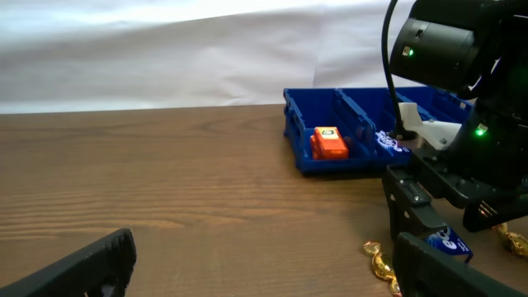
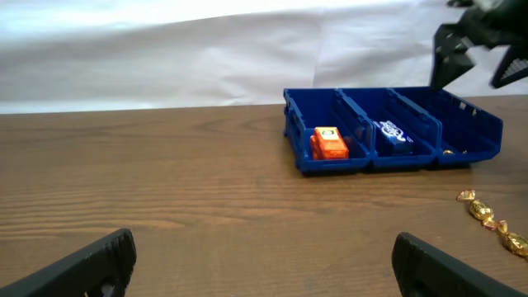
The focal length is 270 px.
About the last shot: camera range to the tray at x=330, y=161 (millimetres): 375
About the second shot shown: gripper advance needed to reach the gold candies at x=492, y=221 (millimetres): 193
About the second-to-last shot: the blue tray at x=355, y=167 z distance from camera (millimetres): 385
